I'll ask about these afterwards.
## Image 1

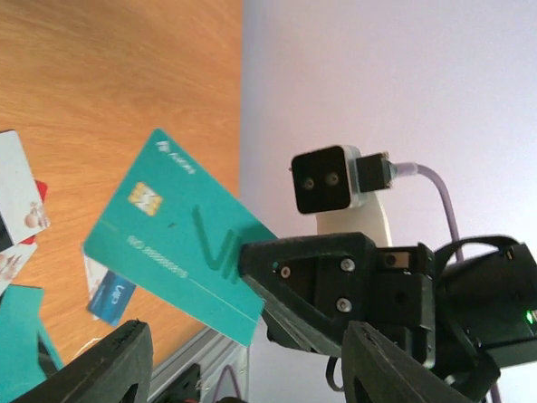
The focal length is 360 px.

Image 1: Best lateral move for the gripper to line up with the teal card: left.
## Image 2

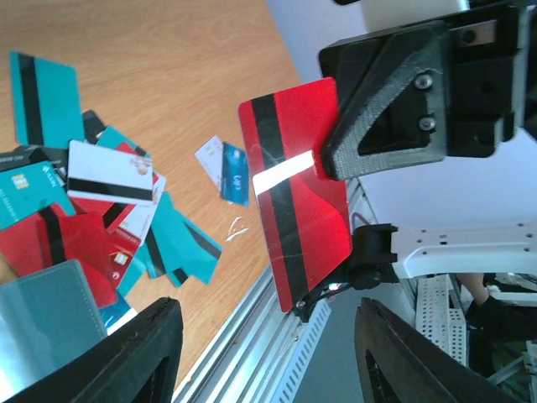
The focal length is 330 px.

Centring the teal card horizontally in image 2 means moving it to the right.
